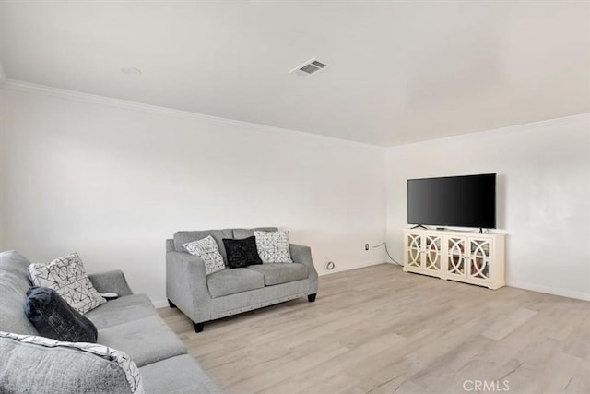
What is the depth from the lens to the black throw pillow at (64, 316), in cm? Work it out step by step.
Opposite edges: (30, 287), (96, 342)
Physical span across the view ~ 36.5 cm
Apparent span = sqrt((96 - 30)**2 + (342 - 287)**2) = 86 px
Focal length ~ 300 px
Depth = focal length * physical span / apparent span = 300 * 36.5 / 86 = 127.3 cm
